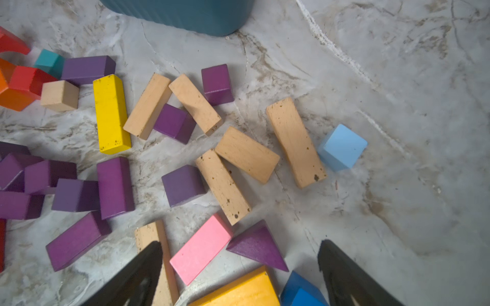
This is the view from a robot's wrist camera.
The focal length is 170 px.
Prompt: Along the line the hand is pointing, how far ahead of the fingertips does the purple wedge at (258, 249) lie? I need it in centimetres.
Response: 3.7

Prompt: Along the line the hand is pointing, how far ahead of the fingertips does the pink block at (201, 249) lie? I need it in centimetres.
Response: 4.7

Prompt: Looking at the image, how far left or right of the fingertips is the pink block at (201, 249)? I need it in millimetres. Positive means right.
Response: -40

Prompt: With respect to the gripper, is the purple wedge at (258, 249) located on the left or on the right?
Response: right

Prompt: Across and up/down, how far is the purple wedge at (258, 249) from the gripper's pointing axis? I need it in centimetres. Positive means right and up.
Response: 1.4, -5.1

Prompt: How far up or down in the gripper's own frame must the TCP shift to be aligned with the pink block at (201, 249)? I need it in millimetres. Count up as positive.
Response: -66

